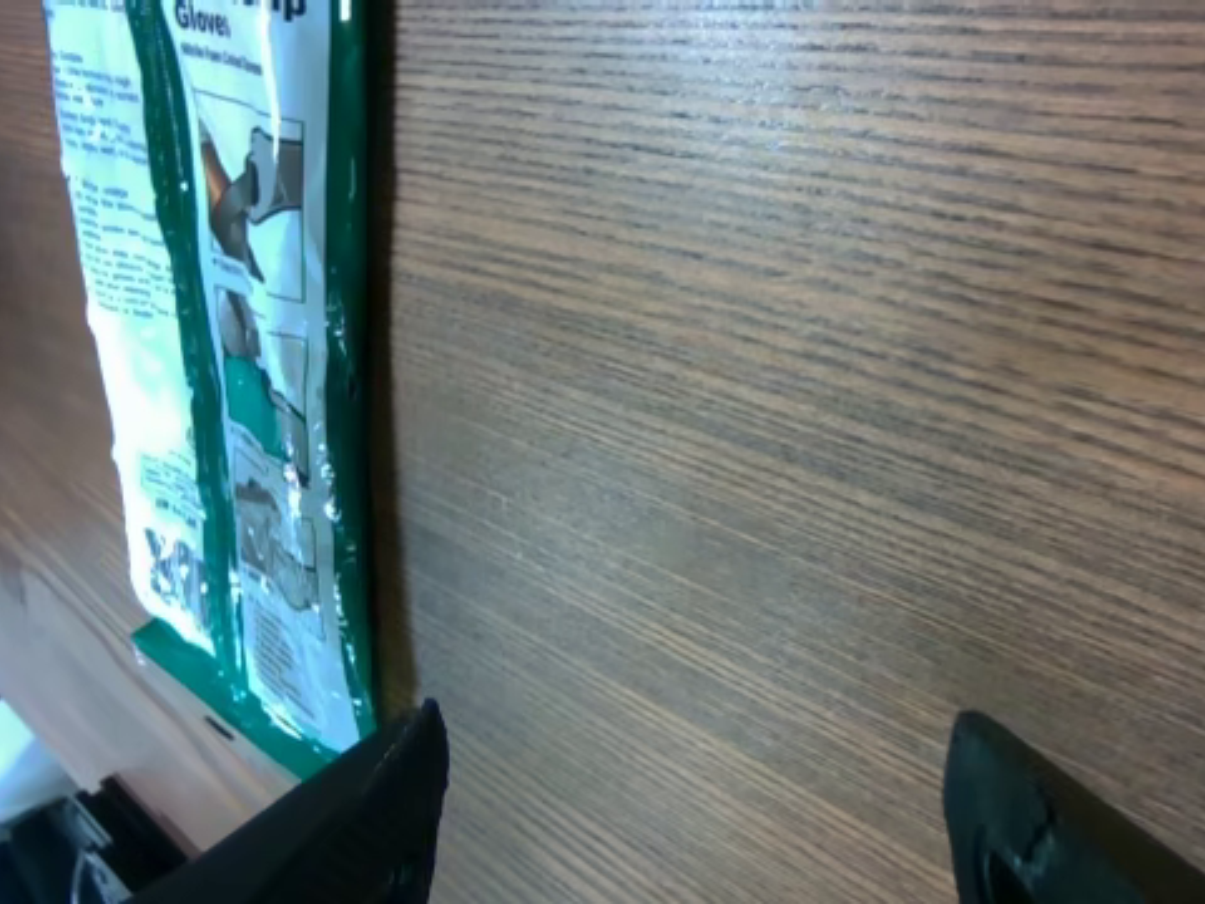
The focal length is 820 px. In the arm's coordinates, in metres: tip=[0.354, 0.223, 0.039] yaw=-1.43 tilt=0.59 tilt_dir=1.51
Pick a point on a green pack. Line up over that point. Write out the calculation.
Green pack: pixel (209, 86)
Going straight down, the gripper lands at: (864, 581)
Error right in the image ≈ -0.155 m
Error up in the image ≈ 0.083 m
Image right, in the arm's axes = (cos(yaw), sin(yaw)) = (cos(-1.43), sin(-1.43)) = (0.140, -0.990)
Image up, in the arm's axes = (-sin(yaw), cos(yaw)) = (0.990, 0.140)
Move = error right × image right + error up × image up = -0.155 × (0.140, -0.990) + 0.083 × (0.990, 0.140) = (0.060, 0.165) m
New position = tip + move = (0.354, 0.223) + (0.060, 0.165) = (0.414, 0.388) m
Distance to move = √(0.060² + 0.165²) = 0.176 m
Lined up before moving (within 0.02 m)? 0.176 ≥ 0.02, so no
